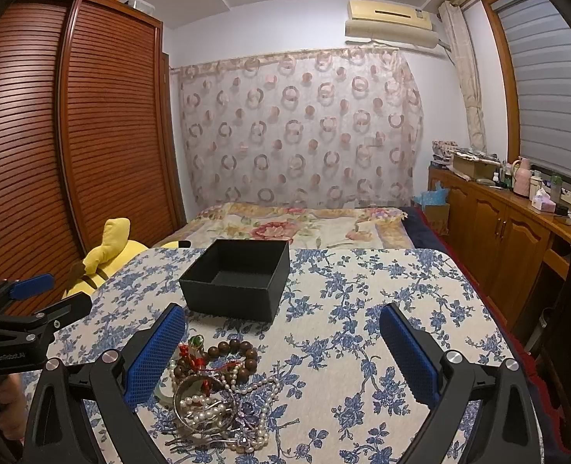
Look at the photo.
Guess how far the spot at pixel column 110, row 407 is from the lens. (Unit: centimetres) About 3.7 cm
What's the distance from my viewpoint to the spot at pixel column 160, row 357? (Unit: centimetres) About 7.6 cm
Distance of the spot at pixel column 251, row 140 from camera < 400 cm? Yes
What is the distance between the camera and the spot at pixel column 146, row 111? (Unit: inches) About 41.5 in
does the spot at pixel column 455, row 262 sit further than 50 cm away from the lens Yes
